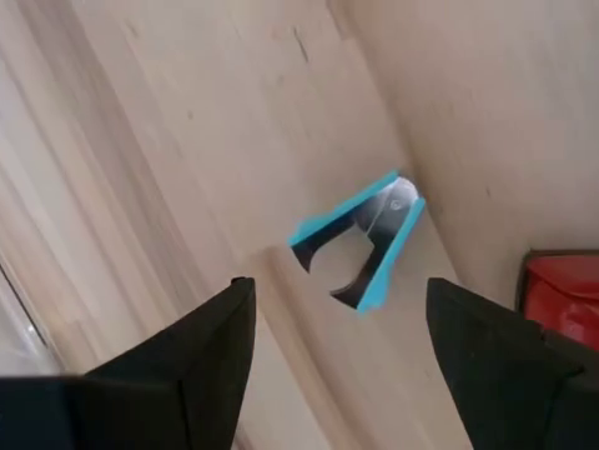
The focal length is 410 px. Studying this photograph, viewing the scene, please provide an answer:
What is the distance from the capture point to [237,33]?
17.4 cm

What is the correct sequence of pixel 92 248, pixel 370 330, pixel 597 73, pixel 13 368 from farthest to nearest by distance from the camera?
pixel 13 368 → pixel 92 248 → pixel 370 330 → pixel 597 73

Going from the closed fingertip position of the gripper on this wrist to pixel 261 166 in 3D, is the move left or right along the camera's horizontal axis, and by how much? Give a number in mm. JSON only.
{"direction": "left", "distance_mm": 30}

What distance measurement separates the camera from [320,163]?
177 mm

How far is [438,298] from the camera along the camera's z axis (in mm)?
97

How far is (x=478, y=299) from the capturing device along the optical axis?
0.09 metres

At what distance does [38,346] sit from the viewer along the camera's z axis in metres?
0.25

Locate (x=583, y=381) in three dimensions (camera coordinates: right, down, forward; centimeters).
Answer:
(4.1, 2.2, 5.6)

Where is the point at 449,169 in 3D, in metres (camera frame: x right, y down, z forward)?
(0.061, -0.023, 0.163)

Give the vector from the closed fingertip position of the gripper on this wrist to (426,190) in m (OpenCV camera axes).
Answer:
(0.040, -0.034, 0.058)

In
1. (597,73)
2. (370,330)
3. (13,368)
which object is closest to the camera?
(597,73)

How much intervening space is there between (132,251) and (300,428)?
0.13m

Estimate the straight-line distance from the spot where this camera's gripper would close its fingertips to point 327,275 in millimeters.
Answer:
78

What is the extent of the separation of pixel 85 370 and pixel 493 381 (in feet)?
0.80

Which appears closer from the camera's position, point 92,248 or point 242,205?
point 242,205

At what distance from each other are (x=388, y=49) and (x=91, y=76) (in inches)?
5.59

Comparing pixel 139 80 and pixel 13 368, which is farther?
pixel 13 368

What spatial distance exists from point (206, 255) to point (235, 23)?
107 millimetres

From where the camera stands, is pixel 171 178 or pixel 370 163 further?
pixel 171 178

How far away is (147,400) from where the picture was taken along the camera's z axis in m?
0.05

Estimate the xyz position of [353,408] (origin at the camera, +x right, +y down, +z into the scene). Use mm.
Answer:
(27, 91, 199)

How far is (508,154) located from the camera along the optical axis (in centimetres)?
15.6

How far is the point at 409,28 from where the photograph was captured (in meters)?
0.16

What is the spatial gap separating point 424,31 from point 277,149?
0.248 ft

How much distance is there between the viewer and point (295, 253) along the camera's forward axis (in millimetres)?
172

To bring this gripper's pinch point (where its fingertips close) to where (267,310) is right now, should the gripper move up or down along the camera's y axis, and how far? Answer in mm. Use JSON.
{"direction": "down", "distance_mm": 22}
